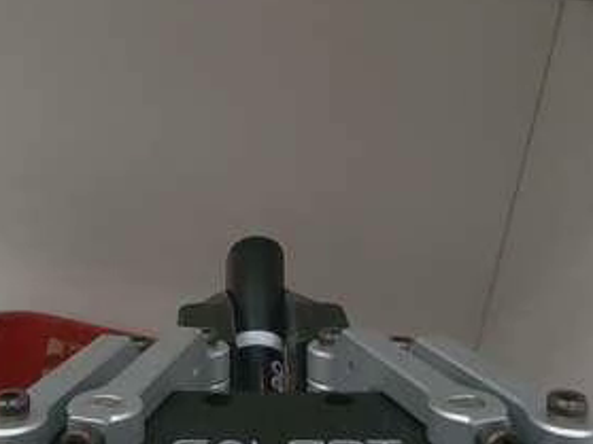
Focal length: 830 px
Work out how far pixel (360, 289) is from the camera's viewpoint.
(a) 17.4 inches (b) 73.4 inches (c) 150.5 inches (d) 35.8 inches
a
Estimate how far pixel (360, 289) lies from pixel (589, 145) in the physical scene.
(a) 6.1 inches (b) 4.3 inches
a
Which is farther out, pixel (358, 73) or pixel (589, 145)?
(a) pixel (358, 73) (b) pixel (589, 145)
a
So how far away from us is pixel (324, 39) in this picture?
(a) 11.3 inches (b) 23.5 inches (c) 16.3 inches
c
What distance separates pixel (49, 275) from the camera?
(a) 17.7 inches (b) 40.2 inches (c) 11.7 inches (d) 26.7 inches
a
